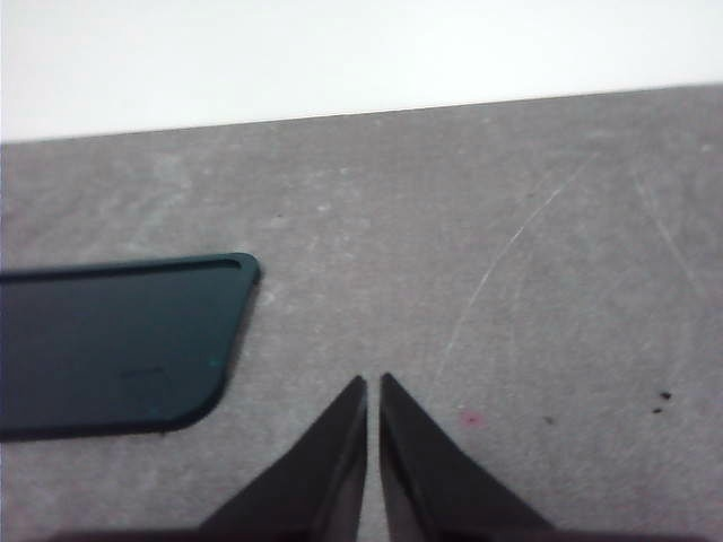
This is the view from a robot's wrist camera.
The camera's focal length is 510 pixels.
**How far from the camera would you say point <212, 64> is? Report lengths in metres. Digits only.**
0.647

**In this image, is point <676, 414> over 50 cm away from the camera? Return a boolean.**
false

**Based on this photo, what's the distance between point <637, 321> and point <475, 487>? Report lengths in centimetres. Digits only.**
26.7

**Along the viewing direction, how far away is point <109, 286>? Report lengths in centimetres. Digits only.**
37.7

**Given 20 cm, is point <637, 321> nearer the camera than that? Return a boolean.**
false

